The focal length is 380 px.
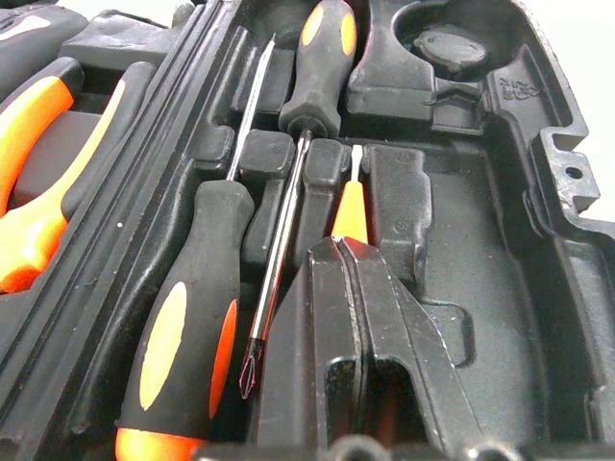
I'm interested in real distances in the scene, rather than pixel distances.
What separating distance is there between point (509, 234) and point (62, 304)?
138 mm

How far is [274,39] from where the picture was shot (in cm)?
17.9

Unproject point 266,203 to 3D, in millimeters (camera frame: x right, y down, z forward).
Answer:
(-13, -9, 125)

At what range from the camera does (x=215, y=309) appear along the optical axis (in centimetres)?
10.0

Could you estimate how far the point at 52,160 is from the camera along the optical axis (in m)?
0.135

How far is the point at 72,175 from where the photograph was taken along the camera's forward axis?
0.124m

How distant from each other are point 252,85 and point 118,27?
72 millimetres

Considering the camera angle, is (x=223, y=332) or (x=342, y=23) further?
(x=342, y=23)

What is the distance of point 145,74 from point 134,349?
0.108 meters

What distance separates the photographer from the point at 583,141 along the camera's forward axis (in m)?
0.165

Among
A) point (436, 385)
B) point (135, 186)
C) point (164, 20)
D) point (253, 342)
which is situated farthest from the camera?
point (164, 20)

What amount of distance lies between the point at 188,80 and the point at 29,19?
0.090 metres

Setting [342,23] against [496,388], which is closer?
[496,388]

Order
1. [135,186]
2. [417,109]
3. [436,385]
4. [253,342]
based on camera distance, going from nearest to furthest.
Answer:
[436,385]
[253,342]
[135,186]
[417,109]

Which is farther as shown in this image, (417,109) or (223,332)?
(417,109)

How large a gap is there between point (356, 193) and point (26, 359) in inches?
3.84

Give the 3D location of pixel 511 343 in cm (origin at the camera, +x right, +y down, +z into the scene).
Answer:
(6.2, 3.4, 11.3)

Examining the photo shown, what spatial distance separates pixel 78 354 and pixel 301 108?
104 mm

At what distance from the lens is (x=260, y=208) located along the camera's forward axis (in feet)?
0.409

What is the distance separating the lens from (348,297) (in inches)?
3.43

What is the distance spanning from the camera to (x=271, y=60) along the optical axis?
17.3 centimetres

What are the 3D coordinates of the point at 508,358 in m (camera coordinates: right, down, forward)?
(0.060, 0.038, 0.111)

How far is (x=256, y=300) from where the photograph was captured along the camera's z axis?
117 mm
